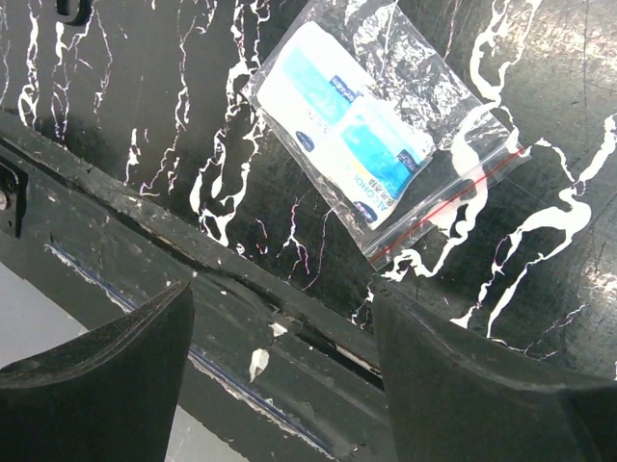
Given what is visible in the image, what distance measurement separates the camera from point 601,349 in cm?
18.8

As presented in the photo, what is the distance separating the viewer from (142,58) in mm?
274

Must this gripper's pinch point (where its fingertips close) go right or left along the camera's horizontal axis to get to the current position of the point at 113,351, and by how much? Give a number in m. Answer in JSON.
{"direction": "left", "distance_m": 0.024}

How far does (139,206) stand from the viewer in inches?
12.18

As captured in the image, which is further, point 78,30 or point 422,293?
point 78,30

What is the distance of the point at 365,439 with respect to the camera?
25.7 cm

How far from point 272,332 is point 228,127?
5.29 inches

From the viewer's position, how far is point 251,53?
0.237 metres

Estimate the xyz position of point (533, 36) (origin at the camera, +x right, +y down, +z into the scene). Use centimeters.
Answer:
(9.2, -8.0, 17.5)

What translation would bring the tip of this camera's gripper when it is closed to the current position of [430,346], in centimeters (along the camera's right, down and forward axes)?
(4.1, 0.6, -5.9)

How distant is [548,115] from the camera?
0.587ft

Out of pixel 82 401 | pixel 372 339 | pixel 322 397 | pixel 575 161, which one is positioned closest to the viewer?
pixel 82 401

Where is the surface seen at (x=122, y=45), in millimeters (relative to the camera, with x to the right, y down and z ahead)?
(-128, -128, 280)

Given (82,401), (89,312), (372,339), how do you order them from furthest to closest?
(89,312)
(372,339)
(82,401)

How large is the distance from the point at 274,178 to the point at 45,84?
22.7 centimetres

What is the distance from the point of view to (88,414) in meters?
0.069

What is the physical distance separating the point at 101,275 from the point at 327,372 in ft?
0.703

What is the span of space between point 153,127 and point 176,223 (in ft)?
0.224

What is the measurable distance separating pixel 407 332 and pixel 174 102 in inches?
8.92

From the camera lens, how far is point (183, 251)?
0.984 ft

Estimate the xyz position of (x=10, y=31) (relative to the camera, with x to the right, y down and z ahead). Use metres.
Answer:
(-0.249, -0.167, 0.334)

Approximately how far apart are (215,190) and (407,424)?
0.198 metres

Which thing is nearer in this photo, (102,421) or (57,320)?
(102,421)

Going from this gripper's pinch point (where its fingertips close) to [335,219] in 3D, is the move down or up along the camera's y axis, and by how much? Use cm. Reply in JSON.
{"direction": "up", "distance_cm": 2.5}

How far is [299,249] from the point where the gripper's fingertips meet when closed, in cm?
10.1

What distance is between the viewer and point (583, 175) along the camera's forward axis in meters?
0.177

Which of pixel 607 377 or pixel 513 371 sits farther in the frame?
pixel 607 377
